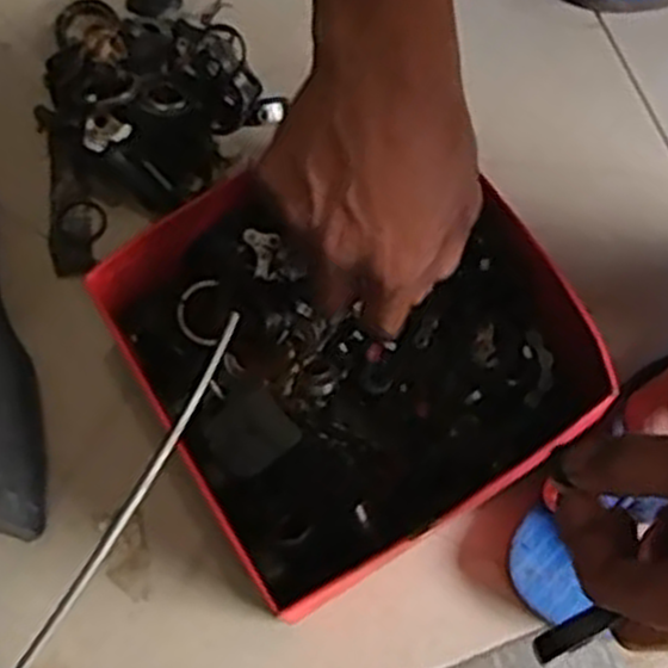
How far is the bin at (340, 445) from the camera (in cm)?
51.2
